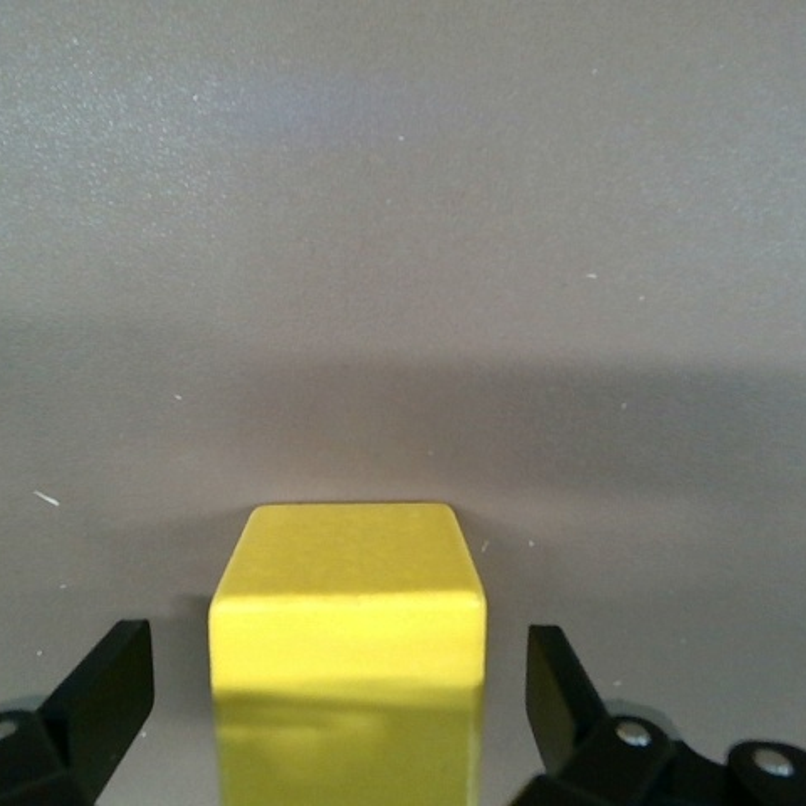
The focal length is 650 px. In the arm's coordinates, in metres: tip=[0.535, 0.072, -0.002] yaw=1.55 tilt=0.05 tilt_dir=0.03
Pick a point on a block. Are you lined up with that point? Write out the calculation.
Block: pixel (348, 647)
Where the gripper would land: (345, 642)
Error right in the picture ≈ 0.003 m
Error up in the picture ≈ 0.024 m
Picture right, in the arm's axes = (cos(yaw), sin(yaw)) = (cos(1.55), sin(1.55)) = (0.021, 1.000)
Picture up, in the arm's axes = (-sin(yaw), cos(yaw)) = (-1.000, 0.021)
Move = error right × picture right + error up × picture up = 0.003 × (0.021, 1.000) + 0.024 × (-1.000, 0.021) = (-0.024, 0.004) m
Target = tip + move = (0.535, 0.072) + (-0.024, 0.004) = (0.511, 0.076) m
Distance to move = √((-0.024)² + 0.004²) = 0.024 m
Lined up (within 0.02 m)? 0.024 ≥ 0.02, so no
